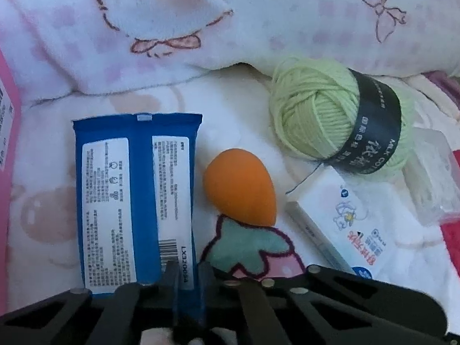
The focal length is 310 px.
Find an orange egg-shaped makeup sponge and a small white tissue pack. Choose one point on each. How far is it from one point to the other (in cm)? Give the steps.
Orange egg-shaped makeup sponge: at (241, 186), depth ≈ 17.5 cm
Small white tissue pack: at (356, 223), depth ≈ 18.0 cm
Offset in the image plane ≈ 8.4 cm
Depth offset = 18.0 − 17.5 = 0.5 cm
Straight-line distance = √(offset in the image plane² + depth offset²) = √(8.4² + 0.5²) = 8.4 cm
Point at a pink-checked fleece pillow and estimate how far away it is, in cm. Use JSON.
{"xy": [183, 16], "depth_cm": 19.2}
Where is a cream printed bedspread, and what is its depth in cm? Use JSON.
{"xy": [46, 198], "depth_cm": 18.7}
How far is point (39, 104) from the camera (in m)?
0.216
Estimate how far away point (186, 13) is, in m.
0.190
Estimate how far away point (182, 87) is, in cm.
22.9
